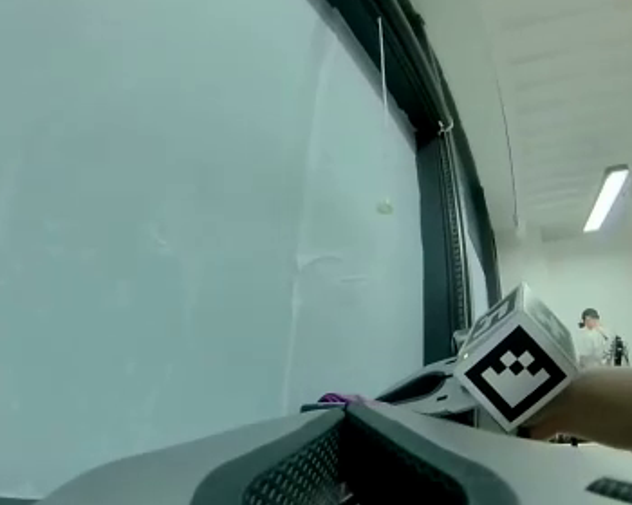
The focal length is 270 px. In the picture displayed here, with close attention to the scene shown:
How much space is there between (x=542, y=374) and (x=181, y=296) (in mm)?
250

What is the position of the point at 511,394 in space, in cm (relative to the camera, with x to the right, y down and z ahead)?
(13.5, 9.7, 14.5)

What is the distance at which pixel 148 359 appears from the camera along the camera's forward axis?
144 millimetres

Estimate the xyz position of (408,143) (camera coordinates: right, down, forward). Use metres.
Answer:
(0.234, -0.286, 0.659)

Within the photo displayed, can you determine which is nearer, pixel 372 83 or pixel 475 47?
pixel 372 83

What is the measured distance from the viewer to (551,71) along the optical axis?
123.0 centimetres

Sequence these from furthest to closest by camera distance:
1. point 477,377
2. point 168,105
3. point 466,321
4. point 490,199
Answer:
point 490,199
point 466,321
point 168,105
point 477,377

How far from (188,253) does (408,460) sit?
0.17 m

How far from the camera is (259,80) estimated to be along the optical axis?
264 millimetres

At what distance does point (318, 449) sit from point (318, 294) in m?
0.20

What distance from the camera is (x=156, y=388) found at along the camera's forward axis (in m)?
0.14

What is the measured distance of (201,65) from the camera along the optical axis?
0.687 feet

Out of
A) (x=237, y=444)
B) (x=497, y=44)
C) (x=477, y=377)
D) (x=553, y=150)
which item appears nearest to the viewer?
(x=237, y=444)

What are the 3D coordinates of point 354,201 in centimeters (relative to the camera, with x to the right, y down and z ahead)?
(5.4, -7.3, 37.7)

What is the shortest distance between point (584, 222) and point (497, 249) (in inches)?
47.17

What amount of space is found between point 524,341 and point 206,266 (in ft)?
0.75

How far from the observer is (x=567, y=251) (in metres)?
2.43

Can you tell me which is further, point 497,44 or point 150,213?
point 497,44

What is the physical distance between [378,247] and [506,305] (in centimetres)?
24.2

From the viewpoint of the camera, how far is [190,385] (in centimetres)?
15.9

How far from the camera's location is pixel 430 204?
0.62 metres

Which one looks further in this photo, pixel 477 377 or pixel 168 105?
pixel 168 105

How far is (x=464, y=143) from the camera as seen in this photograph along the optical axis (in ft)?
5.71
